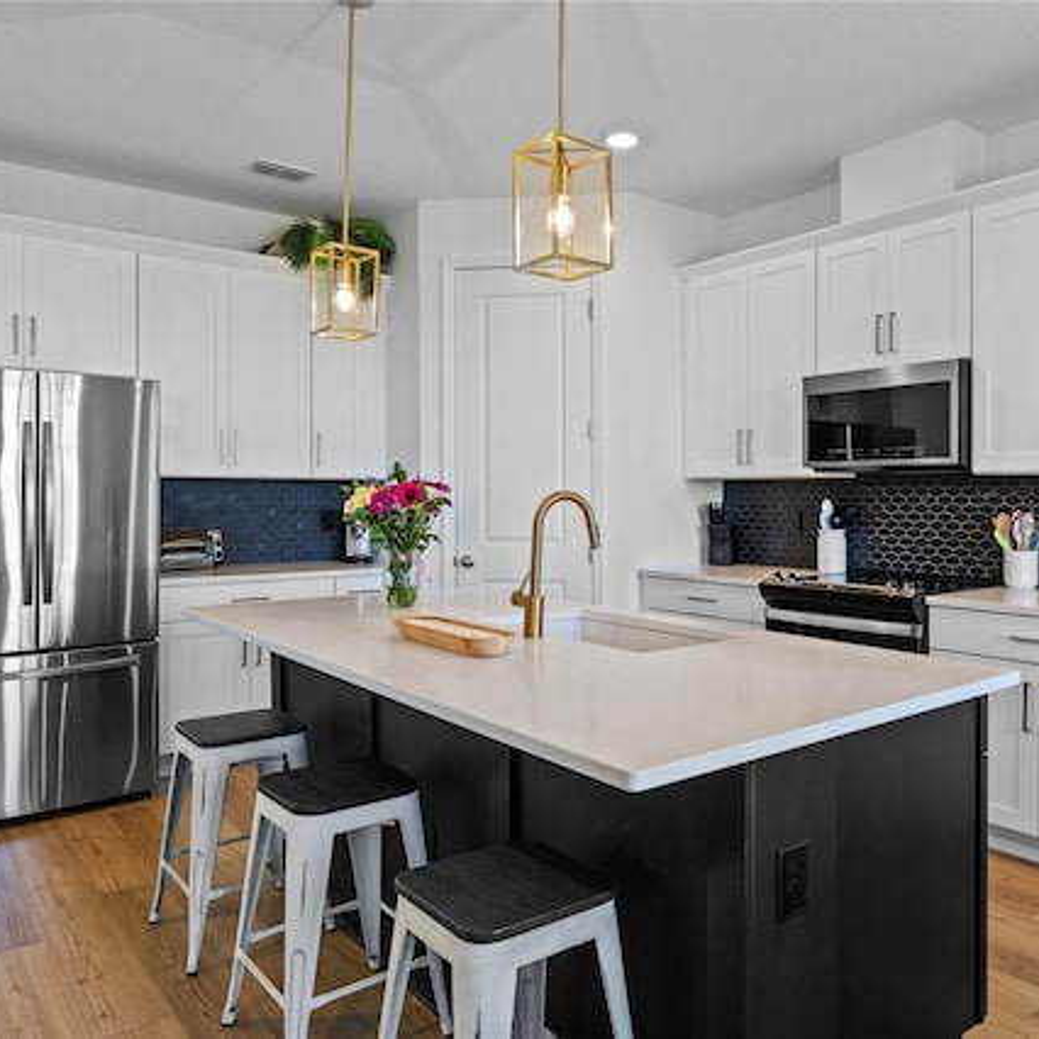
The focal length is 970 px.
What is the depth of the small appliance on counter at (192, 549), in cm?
447.3
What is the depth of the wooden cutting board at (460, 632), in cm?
230.2
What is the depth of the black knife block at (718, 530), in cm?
502.7
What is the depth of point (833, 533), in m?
4.359
